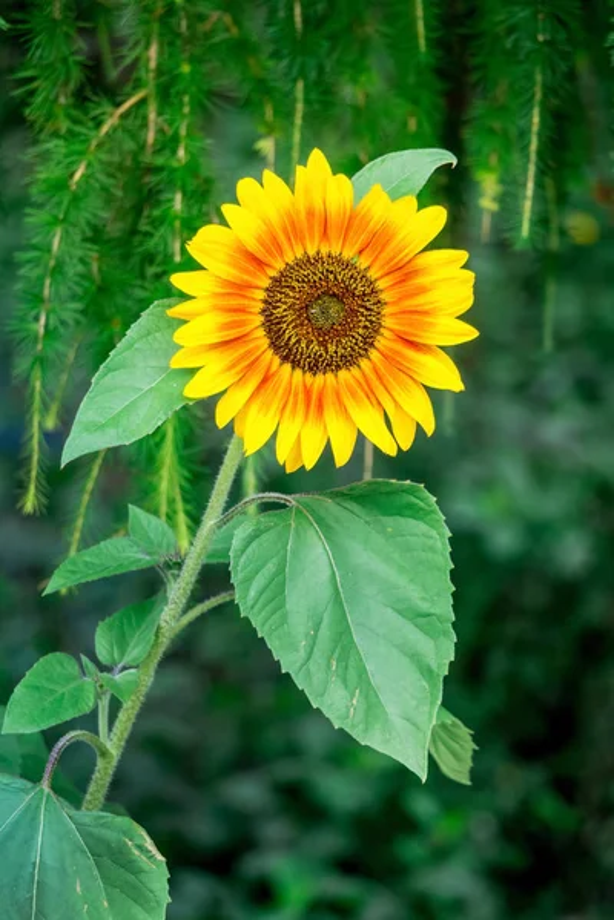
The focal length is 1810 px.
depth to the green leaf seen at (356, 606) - 85.3 cm
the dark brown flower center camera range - 86.6 cm
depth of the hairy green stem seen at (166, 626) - 90.6 cm
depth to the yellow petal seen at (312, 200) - 84.8 cm
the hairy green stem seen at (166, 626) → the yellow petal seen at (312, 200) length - 22.5 cm
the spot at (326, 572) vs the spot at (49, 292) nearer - the spot at (326, 572)
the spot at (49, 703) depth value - 89.1 cm
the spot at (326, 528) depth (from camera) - 87.8 cm
